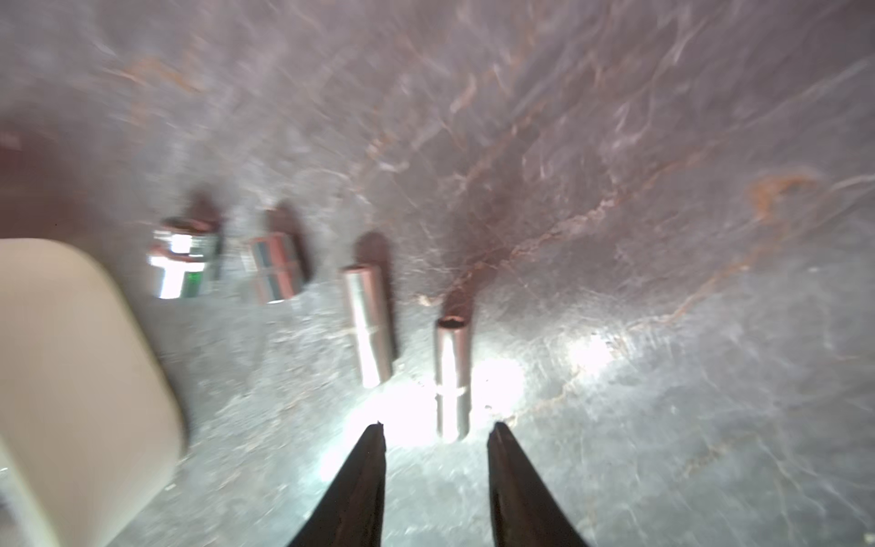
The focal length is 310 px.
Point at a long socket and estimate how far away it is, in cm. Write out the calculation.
Position in the image: (452, 374)
Edge pixels: (452, 315), (453, 441)
Apparent size = sqrt((453 - 452)**2 + (441 - 315)**2) = 126 px
Real size ~ 5.1 cm
Depth = focal length * real size / apparent size = 310 * 5.1 / 126 = 12.5 cm
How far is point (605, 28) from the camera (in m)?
0.10
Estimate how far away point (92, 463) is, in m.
0.12
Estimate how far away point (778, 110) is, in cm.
10.0
